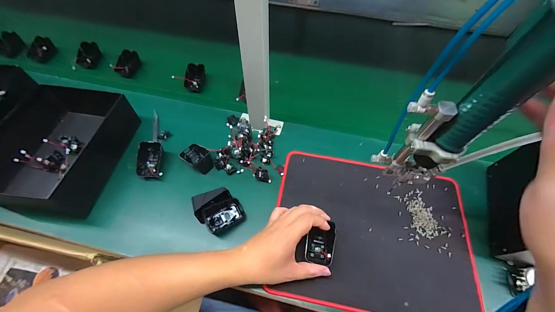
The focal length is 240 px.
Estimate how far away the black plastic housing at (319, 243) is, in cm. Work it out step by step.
Edges: (329, 221), (323, 265)
Real span ≈ 7.3 cm
Apparent span = √((329 − 323)² + (265 − 221)²) = 44 px
Depth = focal length × real span ÷ apparent span = 240 × 7.3 ÷ 44 = 39.8 cm
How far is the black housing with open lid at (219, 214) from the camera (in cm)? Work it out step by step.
Edges: (201, 193), (225, 232)
Real span ≈ 8.2 cm
Apparent span = √((225 − 201)² + (232 − 193)²) = 46 px
Depth = focal length × real span ÷ apparent span = 240 × 8.2 ÷ 46 = 42.8 cm
